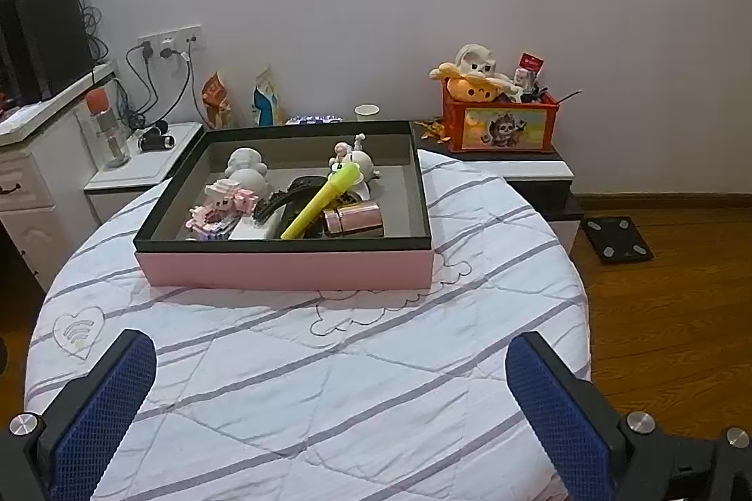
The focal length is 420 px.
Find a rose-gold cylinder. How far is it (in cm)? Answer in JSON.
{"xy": [352, 219], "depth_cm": 39.5}
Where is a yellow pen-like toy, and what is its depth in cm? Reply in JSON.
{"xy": [323, 202], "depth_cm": 41.2}
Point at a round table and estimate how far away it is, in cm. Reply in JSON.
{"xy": [308, 383], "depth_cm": 30.6}
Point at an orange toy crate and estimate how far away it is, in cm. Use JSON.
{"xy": [499, 121], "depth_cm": 110.7}
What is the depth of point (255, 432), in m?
0.273
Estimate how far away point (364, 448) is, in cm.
25.6
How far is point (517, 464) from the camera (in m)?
0.227
